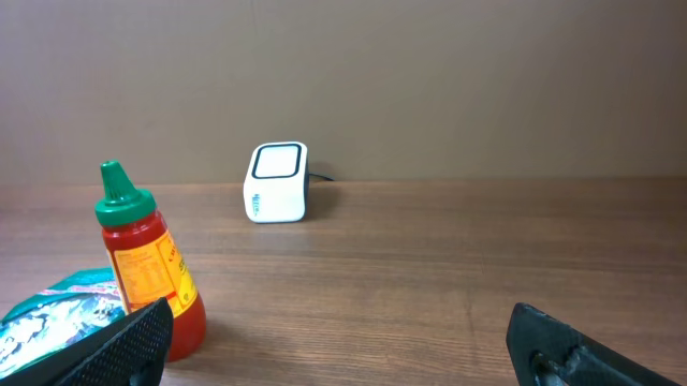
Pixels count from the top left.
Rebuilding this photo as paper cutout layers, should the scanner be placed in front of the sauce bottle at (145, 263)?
No
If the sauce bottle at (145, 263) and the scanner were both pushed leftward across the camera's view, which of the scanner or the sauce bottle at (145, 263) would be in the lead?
The sauce bottle
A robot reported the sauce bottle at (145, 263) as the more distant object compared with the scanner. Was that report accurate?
No
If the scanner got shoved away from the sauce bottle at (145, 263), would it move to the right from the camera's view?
Yes
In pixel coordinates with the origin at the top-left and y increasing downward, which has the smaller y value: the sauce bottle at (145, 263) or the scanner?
The scanner
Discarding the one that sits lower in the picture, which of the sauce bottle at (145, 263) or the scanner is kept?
The scanner
